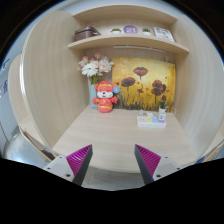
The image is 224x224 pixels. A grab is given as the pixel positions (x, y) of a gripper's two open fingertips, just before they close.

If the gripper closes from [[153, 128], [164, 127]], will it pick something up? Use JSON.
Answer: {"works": false, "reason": "finger_hits_object"}

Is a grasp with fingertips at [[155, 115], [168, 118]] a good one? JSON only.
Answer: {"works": true}

